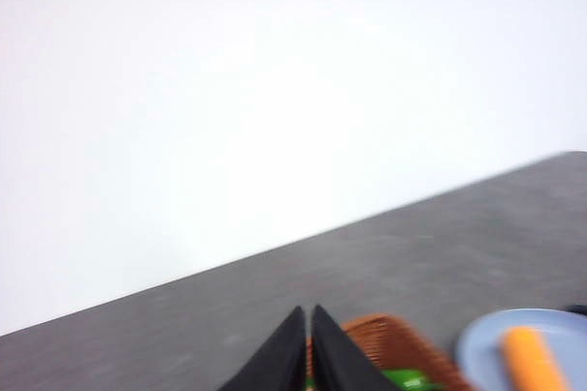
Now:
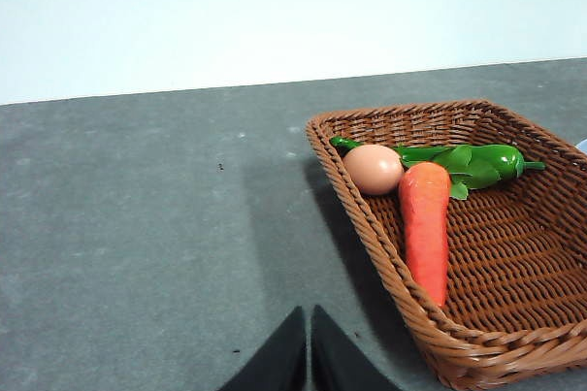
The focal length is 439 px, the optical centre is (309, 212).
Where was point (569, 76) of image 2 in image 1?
[446, 218]
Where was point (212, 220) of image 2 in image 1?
out of view
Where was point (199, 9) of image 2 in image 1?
[121, 237]
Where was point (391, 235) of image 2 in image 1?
out of view
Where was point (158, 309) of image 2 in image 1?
out of view
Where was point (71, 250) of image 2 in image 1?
out of view
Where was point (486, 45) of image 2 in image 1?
[376, 199]
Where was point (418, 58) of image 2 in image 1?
[323, 223]
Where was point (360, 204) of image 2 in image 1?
out of view
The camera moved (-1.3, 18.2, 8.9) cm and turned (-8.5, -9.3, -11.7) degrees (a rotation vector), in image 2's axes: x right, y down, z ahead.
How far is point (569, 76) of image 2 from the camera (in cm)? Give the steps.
Match in image 1: (446, 218)
Lens distortion: small
Corrected for the turn = (446, 218) rotated by (8.5, 9.3, 11.7) degrees = (532, 188)
Shift in y = 188 - 76 = 112 px
Pixels from centre = 188 - 212 = -24 px
Depth = (focal length × move down - pixels from centre × move ahead) / shift = (439 × 18.2 - (-24) × 8.9) / 112 = (7989.8 - (-213.6)) / 112 = 8203.4 / 112 = 73.2 cm
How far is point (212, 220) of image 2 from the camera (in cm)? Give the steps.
Match in image 1: out of view, so can't triangulate
Estimated depth ≈ 38.6 cm
